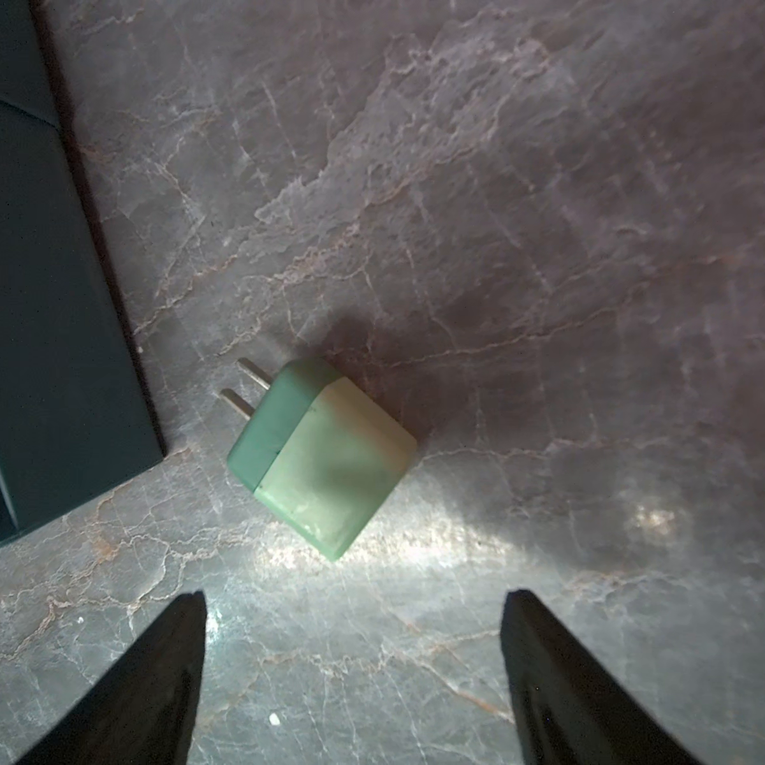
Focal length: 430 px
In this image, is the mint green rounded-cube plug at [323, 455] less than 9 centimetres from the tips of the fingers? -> yes
